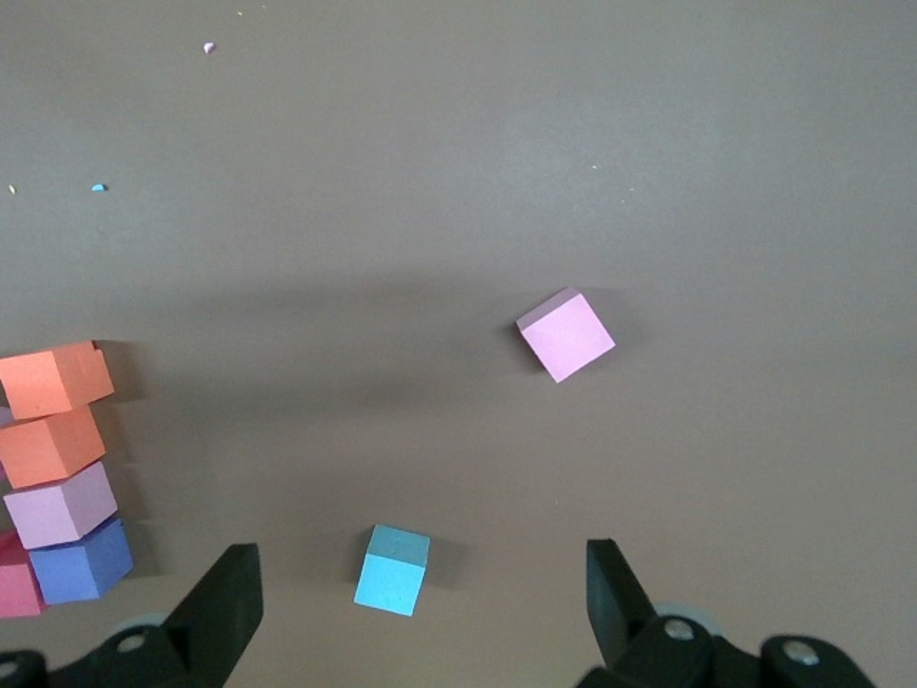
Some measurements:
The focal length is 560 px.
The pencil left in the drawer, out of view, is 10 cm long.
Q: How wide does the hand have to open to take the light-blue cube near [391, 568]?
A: That'd be about 6.3 cm.
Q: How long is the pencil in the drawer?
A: 10 cm
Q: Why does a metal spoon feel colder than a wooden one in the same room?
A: Metal conducts heat away from your hand faster than wood does.
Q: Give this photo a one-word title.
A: Blocks
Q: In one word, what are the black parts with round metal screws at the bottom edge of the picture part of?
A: Gripper
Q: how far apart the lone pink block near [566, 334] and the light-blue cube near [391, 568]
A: 28.9 cm
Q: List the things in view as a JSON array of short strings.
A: ["orange blocks", "pink and purple blocks", "dark pink block", "blue block", "light blue block", "black gripper fingers", "small specks", "grey surface"]
